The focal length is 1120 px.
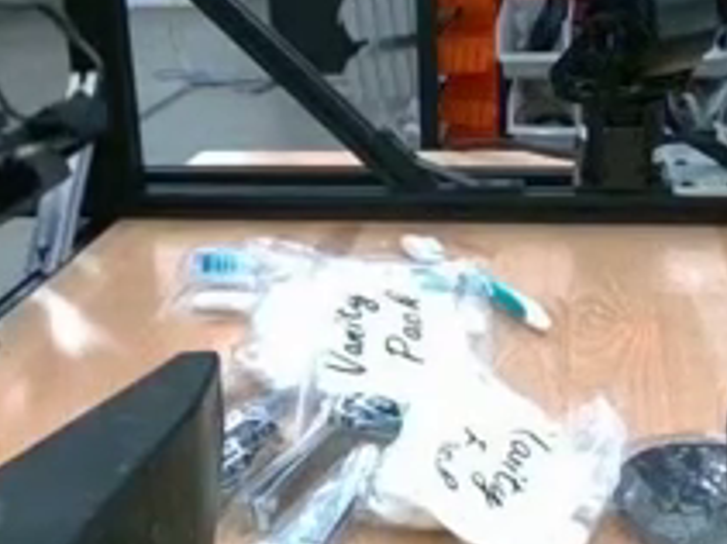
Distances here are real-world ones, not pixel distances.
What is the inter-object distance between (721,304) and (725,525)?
0.209 meters

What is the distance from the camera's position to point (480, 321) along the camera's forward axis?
59.1cm

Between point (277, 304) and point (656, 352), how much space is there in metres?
0.190

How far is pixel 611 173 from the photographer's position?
73.7cm

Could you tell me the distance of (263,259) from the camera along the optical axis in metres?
0.690

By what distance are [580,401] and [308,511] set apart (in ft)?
0.491

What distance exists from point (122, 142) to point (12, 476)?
0.722 meters

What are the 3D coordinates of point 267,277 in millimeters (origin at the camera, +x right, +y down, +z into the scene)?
(-58, 2, 665)

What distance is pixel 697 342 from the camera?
0.562 metres

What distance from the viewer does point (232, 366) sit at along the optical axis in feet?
1.843

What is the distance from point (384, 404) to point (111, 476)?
0.394m

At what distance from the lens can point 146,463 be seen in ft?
0.261

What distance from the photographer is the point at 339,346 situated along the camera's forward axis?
1.658 feet

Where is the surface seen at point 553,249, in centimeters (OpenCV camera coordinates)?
(11.7, -1.5, 69.1)

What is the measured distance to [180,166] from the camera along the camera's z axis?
83.2cm

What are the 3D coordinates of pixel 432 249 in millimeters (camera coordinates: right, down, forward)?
(43, -15, 696)

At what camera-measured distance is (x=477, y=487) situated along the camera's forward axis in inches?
15.62
